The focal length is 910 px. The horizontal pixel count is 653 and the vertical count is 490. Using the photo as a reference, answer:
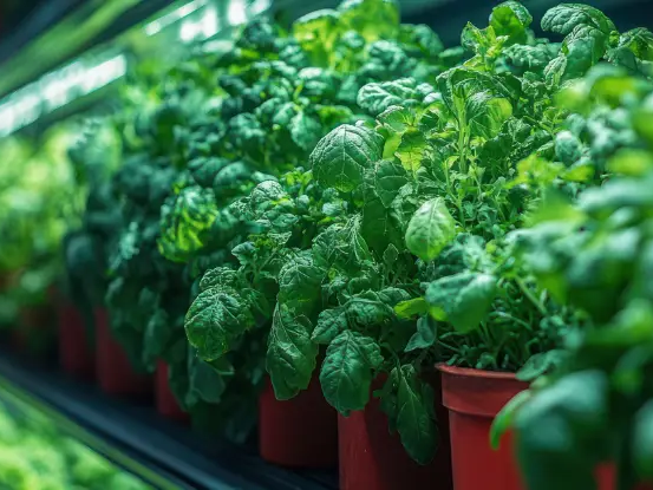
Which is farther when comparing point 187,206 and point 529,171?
point 187,206

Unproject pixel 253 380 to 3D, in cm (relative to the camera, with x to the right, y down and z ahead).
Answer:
(-10, 19, 126)

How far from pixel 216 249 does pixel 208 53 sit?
1.44ft

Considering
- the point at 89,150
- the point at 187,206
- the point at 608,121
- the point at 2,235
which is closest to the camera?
the point at 608,121

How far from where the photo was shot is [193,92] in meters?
1.58

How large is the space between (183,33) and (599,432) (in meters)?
1.72

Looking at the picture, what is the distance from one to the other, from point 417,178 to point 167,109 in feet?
2.27

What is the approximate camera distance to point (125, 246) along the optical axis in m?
1.45

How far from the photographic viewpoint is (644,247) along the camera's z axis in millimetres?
527

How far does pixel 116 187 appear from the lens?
1.57 m

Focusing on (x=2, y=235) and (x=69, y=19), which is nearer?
(x=69, y=19)

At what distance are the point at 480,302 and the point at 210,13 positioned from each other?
1308 mm

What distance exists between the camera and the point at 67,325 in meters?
2.10

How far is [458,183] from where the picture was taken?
0.95m

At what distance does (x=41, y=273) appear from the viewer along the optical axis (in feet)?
7.63

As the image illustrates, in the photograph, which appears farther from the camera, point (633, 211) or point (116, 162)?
point (116, 162)

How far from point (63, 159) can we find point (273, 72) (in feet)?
4.83

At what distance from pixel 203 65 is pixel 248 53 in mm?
324

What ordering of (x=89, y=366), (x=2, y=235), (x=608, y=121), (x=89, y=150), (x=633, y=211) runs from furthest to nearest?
(x=2, y=235), (x=89, y=366), (x=89, y=150), (x=608, y=121), (x=633, y=211)

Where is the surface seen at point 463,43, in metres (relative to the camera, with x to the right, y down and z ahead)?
(0.16, -0.23, 1.04)

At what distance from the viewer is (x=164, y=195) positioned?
4.82 ft

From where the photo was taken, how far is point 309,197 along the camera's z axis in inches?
42.7

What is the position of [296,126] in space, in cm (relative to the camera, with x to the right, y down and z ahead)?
(-4, -15, 119)
